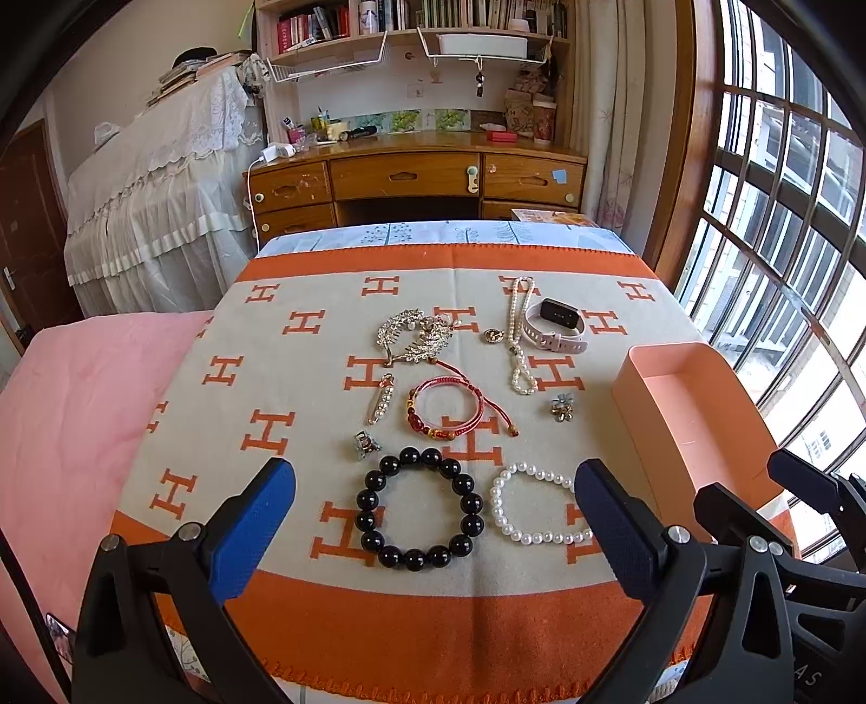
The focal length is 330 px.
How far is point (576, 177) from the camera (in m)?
0.871
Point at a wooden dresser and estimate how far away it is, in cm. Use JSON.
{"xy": [416, 174], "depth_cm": 93.2}
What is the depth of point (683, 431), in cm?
23.6
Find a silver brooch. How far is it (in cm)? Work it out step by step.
Pixel: (434, 336)
Endpoints: (381, 346), (458, 320)
Size in pixels = √((458 - 381)² + (346 - 320)²) = 81 px
Physical size ≈ 8.6 cm
Depth = focal length × physical size / size in pixels = 330 × 8.6 / 81 = 35.0 cm
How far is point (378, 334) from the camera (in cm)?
33.9
